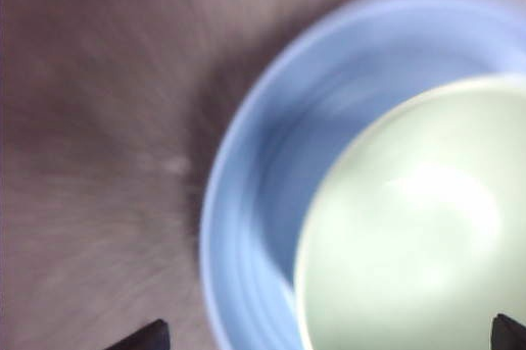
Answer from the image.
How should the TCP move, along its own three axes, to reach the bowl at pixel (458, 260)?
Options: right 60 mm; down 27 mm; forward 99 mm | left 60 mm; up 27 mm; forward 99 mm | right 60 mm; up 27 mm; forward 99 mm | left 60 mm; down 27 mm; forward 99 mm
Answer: right 60 mm; down 27 mm; forward 99 mm
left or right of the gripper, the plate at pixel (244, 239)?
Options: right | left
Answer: left
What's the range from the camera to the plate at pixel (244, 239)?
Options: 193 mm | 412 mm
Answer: 193 mm
